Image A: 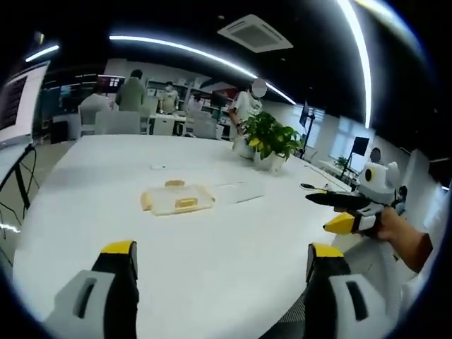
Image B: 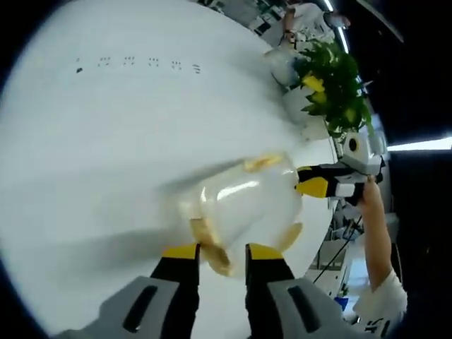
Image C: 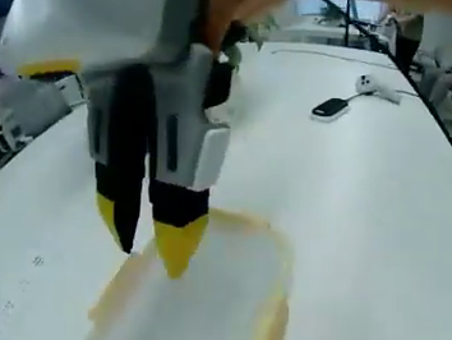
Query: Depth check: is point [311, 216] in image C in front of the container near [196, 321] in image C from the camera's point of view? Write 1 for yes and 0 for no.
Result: 0
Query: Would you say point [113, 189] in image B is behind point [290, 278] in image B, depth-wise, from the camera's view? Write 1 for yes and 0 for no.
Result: 1
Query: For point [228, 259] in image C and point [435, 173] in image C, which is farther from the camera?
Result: Point [435, 173] in image C, it's more distant.
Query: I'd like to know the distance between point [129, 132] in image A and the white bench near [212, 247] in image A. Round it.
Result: ~136 cm
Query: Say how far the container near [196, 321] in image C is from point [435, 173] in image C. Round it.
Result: About 41 cm apart.
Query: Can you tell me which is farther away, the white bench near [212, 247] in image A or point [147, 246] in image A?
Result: the white bench near [212, 247] in image A
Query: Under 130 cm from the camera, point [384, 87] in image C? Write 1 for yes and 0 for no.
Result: 1
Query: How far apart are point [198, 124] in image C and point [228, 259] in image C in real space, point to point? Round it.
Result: Approximately 19 cm.
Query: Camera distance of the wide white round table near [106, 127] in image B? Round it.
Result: Estimated at 13 cm.
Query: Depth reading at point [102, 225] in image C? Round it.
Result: Its depth is about 34 cm.
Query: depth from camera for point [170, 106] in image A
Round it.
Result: Approximately 396 cm.
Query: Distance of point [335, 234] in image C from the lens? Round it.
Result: Roughly 27 cm.
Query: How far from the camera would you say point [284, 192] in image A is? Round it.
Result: I'd estimate 62 cm.
